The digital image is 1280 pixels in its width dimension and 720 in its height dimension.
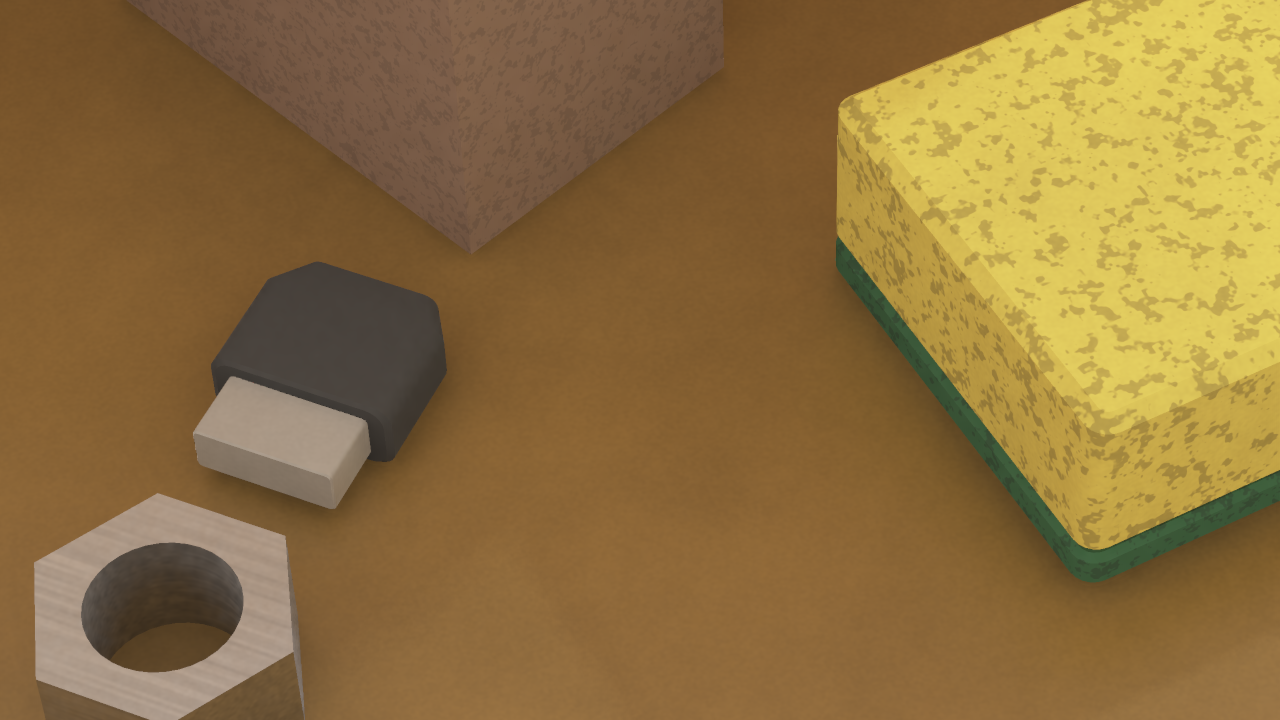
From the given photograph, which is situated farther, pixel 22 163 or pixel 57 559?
pixel 22 163

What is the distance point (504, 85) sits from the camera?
20.83 inches

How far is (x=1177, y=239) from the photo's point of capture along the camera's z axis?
1.641 feet

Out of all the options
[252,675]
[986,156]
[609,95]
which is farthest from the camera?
[609,95]

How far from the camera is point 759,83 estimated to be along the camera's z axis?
0.568m

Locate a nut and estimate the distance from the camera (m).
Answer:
(158, 587), 0.500 m

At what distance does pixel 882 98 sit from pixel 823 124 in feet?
0.144

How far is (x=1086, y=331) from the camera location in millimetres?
490

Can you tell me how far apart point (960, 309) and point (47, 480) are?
125 mm

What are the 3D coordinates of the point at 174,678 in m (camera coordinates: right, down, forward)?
(-0.058, 0.040, 0.479)

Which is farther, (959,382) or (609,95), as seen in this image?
(609,95)

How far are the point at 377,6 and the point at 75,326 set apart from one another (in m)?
0.063

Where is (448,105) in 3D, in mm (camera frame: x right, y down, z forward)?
(-26, -35, 525)

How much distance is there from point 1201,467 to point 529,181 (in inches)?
4.26

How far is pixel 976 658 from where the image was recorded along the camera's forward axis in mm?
499

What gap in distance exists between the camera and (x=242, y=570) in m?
0.490

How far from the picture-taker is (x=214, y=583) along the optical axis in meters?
0.497

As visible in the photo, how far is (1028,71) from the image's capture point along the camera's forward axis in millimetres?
521
